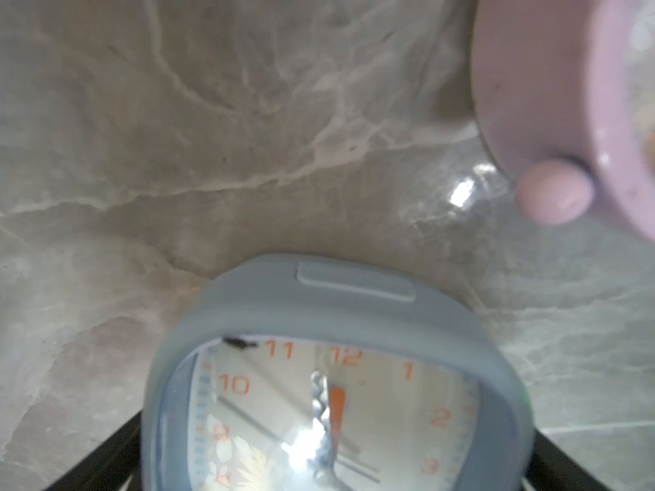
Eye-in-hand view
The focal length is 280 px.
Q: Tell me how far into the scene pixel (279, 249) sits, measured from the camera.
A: Approximately 9.0 cm.
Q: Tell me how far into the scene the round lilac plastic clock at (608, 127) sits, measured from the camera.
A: Approximately 4.1 cm.
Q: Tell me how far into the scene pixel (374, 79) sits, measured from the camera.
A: Approximately 7.1 cm.
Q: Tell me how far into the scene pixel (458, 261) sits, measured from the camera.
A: Approximately 9.0 cm.
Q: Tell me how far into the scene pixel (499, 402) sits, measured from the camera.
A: Approximately 6.8 cm.
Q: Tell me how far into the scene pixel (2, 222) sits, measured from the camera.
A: Approximately 9.0 cm.
